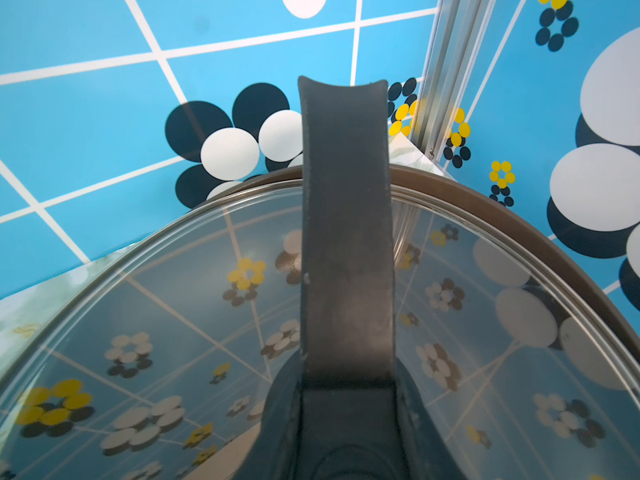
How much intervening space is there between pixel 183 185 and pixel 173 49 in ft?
0.38

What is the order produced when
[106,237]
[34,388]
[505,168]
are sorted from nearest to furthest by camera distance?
[34,388] < [106,237] < [505,168]

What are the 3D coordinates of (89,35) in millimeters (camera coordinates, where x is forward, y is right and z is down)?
(183, -147, -123)

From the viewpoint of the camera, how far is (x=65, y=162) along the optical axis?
228mm

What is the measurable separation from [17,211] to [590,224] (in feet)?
1.70

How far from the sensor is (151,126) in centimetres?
23.6

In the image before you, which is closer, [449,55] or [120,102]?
[120,102]

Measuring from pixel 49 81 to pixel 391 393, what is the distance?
26.8cm

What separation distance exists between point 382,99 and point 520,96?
28.2cm

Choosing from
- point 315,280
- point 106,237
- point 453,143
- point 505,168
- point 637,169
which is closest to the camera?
point 315,280

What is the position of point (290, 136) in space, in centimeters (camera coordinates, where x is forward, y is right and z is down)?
(30.3, -3.1, -10.7)

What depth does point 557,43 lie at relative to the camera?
0.23 meters

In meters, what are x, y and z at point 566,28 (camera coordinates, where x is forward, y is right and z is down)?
(0.220, 0.214, -0.171)

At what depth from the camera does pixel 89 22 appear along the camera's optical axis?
179 millimetres

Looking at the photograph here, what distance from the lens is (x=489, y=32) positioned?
0.913 ft

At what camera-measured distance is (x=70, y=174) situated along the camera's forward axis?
235mm

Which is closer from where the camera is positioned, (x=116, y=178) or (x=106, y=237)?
(x=116, y=178)

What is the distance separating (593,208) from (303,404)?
330 millimetres

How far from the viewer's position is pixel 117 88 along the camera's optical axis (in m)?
0.21

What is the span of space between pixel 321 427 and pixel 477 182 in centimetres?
38.1

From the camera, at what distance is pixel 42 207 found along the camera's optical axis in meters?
0.24

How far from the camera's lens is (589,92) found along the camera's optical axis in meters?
0.22

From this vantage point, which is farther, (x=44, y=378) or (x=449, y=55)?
(x=449, y=55)
